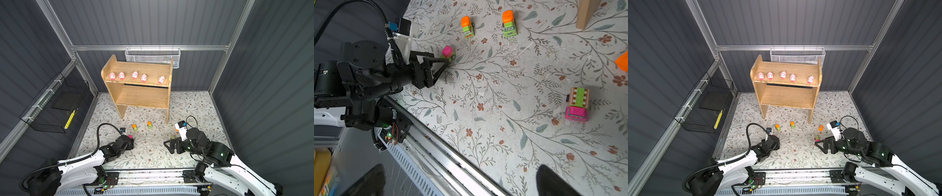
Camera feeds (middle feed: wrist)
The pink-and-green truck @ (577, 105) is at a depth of 10.1in.
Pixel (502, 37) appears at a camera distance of 15.1in.
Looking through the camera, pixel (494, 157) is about 13.2in away.
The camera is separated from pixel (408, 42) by 12.8in.
